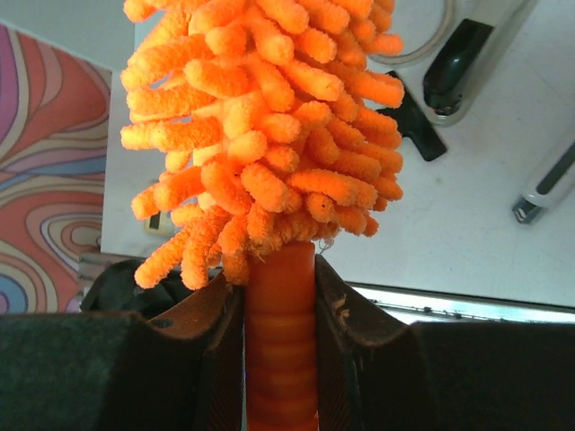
* **more distant: point 420,186 or point 75,233:** point 75,233
* **point 176,48 z-depth:** 99 millimeters
* **distant one of point 207,185, point 450,44:** point 450,44
* **point 325,192 depth:** 105 millimeters
* **camera range to point 298,287:** 108 millimeters
